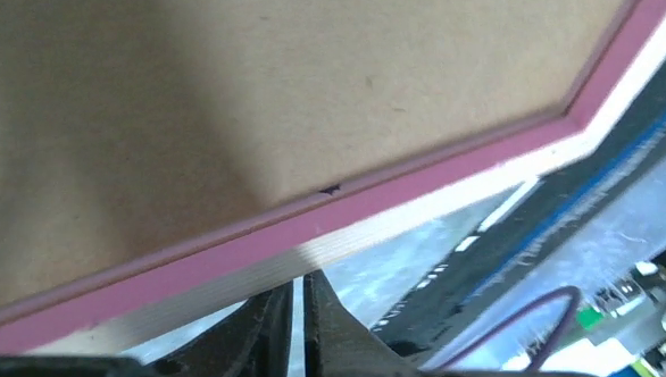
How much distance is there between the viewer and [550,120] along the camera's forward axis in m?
0.160

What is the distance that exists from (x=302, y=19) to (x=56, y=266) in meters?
0.070

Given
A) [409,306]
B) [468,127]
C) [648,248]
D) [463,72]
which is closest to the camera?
[463,72]

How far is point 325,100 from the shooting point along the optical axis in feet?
0.336

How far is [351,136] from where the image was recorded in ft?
0.387

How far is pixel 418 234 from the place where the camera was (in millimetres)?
193

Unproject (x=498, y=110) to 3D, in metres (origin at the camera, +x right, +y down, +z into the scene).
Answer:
(0.048, -0.022, 0.144)

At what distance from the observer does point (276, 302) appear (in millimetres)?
122

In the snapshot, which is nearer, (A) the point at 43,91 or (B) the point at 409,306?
(A) the point at 43,91

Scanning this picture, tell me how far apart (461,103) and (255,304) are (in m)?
0.075

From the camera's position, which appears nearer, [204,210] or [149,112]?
[149,112]

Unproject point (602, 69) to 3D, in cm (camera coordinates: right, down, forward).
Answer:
(8.0, -3.5, 15.0)

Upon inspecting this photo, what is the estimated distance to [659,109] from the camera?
0.218 m

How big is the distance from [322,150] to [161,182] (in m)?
0.037

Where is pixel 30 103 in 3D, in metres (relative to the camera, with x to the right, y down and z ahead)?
(-0.046, -0.013, 0.074)

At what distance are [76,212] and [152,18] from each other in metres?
0.042

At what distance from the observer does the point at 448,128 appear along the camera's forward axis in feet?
0.453

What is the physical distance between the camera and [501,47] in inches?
4.92

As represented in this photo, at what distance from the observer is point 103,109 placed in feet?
0.262

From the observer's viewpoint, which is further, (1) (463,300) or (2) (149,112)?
(1) (463,300)

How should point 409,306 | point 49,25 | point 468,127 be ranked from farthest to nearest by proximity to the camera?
point 409,306 → point 468,127 → point 49,25

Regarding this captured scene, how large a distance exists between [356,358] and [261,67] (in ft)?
0.173
